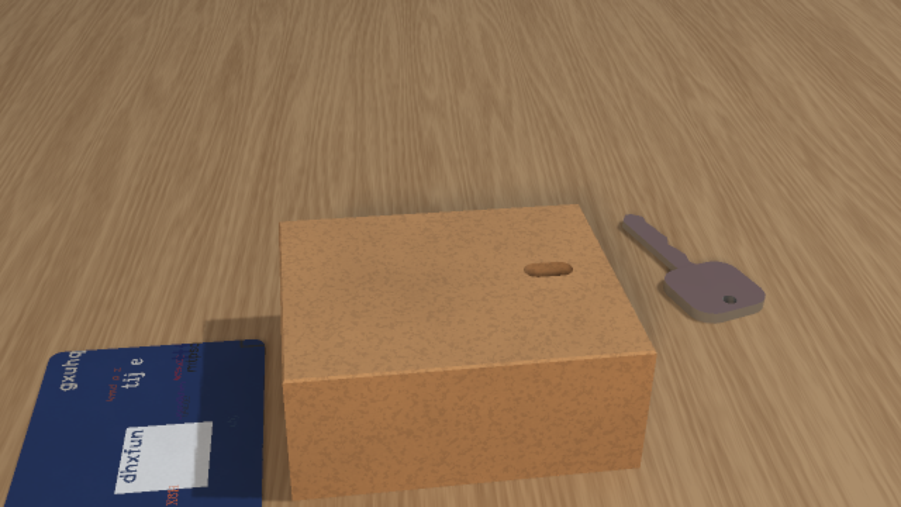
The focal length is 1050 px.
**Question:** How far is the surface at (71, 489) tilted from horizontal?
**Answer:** 0 deg

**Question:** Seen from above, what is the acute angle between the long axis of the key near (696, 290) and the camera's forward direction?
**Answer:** 24 deg

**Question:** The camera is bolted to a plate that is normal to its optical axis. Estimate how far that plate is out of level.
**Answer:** 58 deg

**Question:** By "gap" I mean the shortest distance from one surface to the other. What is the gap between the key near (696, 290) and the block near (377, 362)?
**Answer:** 29 millimetres

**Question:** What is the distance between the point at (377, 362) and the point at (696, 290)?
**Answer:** 115 millimetres

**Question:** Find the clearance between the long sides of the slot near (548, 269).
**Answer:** 6 millimetres

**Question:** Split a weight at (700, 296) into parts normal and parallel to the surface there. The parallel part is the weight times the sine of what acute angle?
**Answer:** 0 deg

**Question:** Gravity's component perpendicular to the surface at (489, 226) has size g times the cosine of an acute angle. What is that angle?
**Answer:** 0 deg

